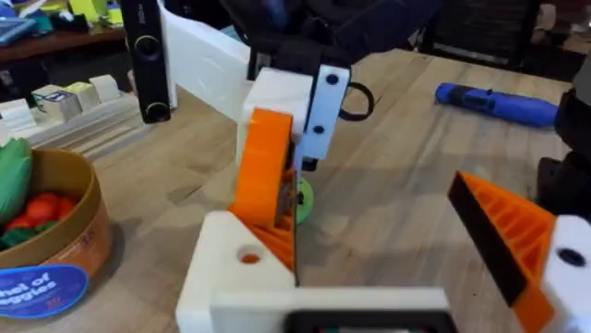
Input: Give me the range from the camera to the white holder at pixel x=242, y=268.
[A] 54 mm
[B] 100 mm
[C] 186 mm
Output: [B] 100 mm
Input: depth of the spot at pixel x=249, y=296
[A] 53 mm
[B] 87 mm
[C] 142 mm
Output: [B] 87 mm
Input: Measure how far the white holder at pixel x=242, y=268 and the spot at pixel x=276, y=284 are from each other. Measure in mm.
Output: 12 mm
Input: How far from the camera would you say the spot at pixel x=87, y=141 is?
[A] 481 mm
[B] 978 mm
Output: [A] 481 mm
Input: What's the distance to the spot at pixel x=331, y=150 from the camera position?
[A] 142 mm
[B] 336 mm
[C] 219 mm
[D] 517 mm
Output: [D] 517 mm
